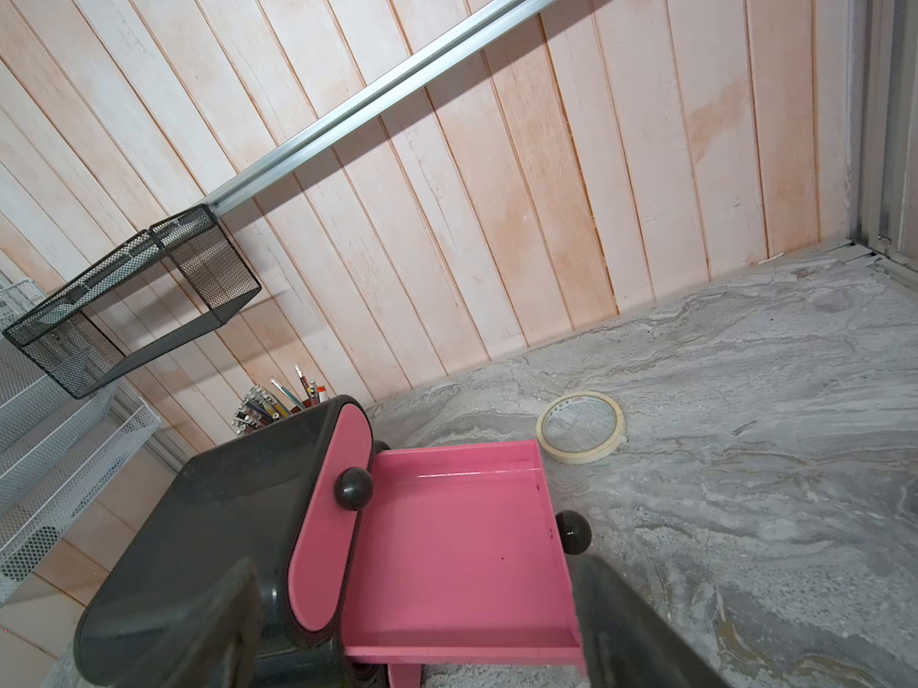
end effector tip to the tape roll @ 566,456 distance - 37cm
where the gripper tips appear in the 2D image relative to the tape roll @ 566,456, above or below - below
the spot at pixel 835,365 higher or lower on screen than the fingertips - higher
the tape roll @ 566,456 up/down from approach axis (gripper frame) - down: 19cm
